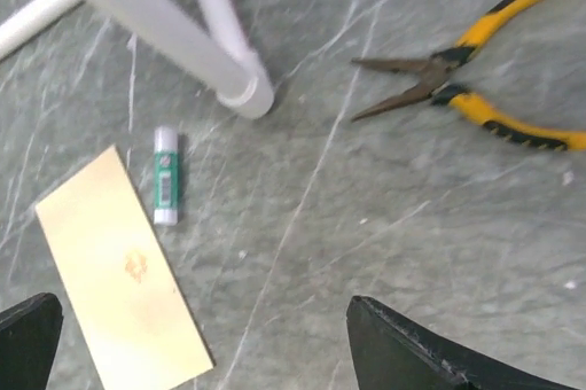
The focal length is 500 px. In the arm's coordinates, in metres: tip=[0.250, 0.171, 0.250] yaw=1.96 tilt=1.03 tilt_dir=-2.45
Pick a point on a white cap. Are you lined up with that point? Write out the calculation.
White cap: at (165, 216)
Going straight down, the gripper lands at: (362, 294)
Gap right in the picture ≈ -0.155 m
Gap up in the picture ≈ 0.064 m
Picture right, in the arm's axes = (cos(yaw), sin(yaw)) = (cos(1.96), sin(1.96)) = (-0.379, 0.925)
Picture up, in the arm's axes = (-sin(yaw), cos(yaw)) = (-0.925, -0.379)
Move = gap right × picture right + gap up × picture up = -0.155 × (-0.379, 0.925) + 0.064 × (-0.925, -0.379) = (0.000, -0.168) m
Goal = tip + move = (0.250, 0.171) + (0.000, -0.168) = (0.250, 0.003) m
Distance to move = √(0.000² + (-0.168)²) = 0.168 m
Lined up (within 0.02 m)? 0.168 ≥ 0.02, so no
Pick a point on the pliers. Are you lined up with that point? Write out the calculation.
Pliers: at (431, 68)
Going straight down, the gripper lands at: (362, 294)
Gap right in the picture ≈ 0.053 m
Gap up in the picture ≈ 0.156 m
Picture right, in the arm's axes = (cos(yaw), sin(yaw)) = (cos(1.96), sin(1.96)) = (-0.379, 0.925)
Picture up, in the arm's axes = (-sin(yaw), cos(yaw)) = (-0.925, -0.379)
Move = gap right × picture right + gap up × picture up = 0.053 × (-0.379, 0.925) + 0.156 × (-0.925, -0.379) = (-0.164, -0.010) m
Goal = tip + move = (0.250, 0.171) + (-0.164, -0.010) = (0.086, 0.161) m
Distance to move = √((-0.164)² + (-0.010)²) = 0.164 m
Lined up (within 0.02 m)? 0.164 ≥ 0.02, so no
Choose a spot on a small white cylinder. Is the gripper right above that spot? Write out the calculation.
Small white cylinder: at (54, 4)
Going straight down, the gripper lands at: (362, 294)
Gap right in the picture ≈ -0.284 m
Gap up in the picture ≈ 0.280 m
Picture right, in the arm's axes = (cos(yaw), sin(yaw)) = (cos(1.96), sin(1.96)) = (-0.379, 0.925)
Picture up, in the arm's axes = (-sin(yaw), cos(yaw)) = (-0.925, -0.379)
Move = gap right × picture right + gap up × picture up = -0.284 × (-0.379, 0.925) + 0.280 × (-0.925, -0.379) = (-0.151, -0.369) m
Goal = tip + move = (0.250, 0.171) + (-0.151, -0.369) = (0.099, -0.198) m
Distance to move = √((-0.151)² + (-0.369)²) = 0.399 m
Lined up (within 0.02 m)? 0.399 ≥ 0.02, so no
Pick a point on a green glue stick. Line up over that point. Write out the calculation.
Green glue stick: at (165, 135)
Going straight down, the gripper lands at: (362, 294)
Gap right in the picture ≈ -0.156 m
Gap up in the picture ≈ 0.132 m
Picture right, in the arm's axes = (cos(yaw), sin(yaw)) = (cos(1.96), sin(1.96)) = (-0.379, 0.925)
Picture up, in the arm's axes = (-sin(yaw), cos(yaw)) = (-0.925, -0.379)
Move = gap right × picture right + gap up × picture up = -0.156 × (-0.379, 0.925) + 0.132 × (-0.925, -0.379) = (-0.063, -0.194) m
Goal = tip + move = (0.250, 0.171) + (-0.063, -0.194) = (0.187, -0.023) m
Distance to move = √((-0.063)² + (-0.194)²) = 0.204 m
Lined up before the move (within 0.02 m)? 0.204 ≥ 0.02, so no
